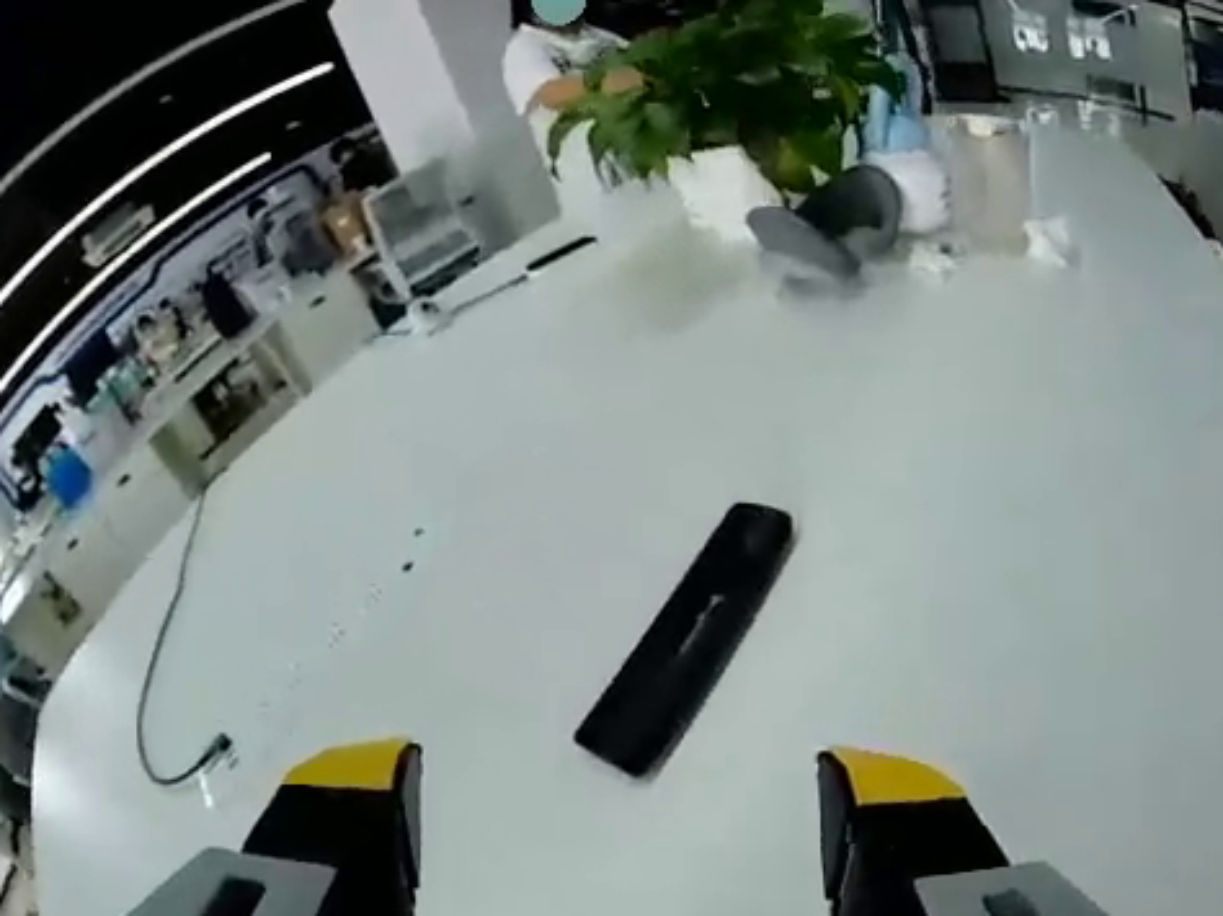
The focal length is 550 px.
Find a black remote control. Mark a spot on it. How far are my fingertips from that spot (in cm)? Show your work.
Where the fingertips would meet: pixel (620, 690), depth ~ 12.4 cm
Black remote control: pixel (685, 636), depth ~ 24.3 cm
Ahead = object depth - fingertip depth = 24.3 - 12.4 = 11.9 cm
Right of the fingertips ~ 2.7 cm
Down from the fingertips ~ 2.1 cm
Distance = sqrt(ahead**2 + right**2 + down**2) = sqrt(11.9**2 + 2.7**2 + 2.1**2) = 12.4 cm
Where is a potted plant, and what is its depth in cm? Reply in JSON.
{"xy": [731, 73], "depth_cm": 40.4}
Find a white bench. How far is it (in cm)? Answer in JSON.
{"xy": [1015, 514], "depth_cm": 23.1}
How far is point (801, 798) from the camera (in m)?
0.179
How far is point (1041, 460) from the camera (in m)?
0.246
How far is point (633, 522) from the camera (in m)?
0.323
